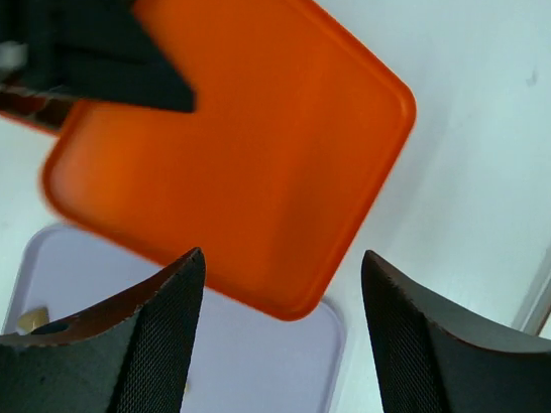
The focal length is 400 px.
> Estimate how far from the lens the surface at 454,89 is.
333mm
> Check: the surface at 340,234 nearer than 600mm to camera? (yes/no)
yes
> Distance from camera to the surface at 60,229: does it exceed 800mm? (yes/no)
no
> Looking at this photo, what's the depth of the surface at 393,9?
350mm
